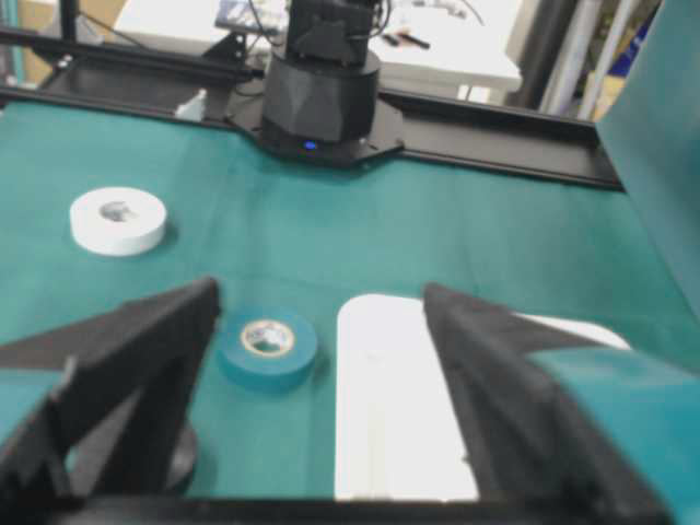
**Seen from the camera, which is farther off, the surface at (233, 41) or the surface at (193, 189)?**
the surface at (233, 41)

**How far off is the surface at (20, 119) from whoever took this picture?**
0.741 meters

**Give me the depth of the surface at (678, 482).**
0.079 meters

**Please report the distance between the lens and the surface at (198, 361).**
0.140 meters

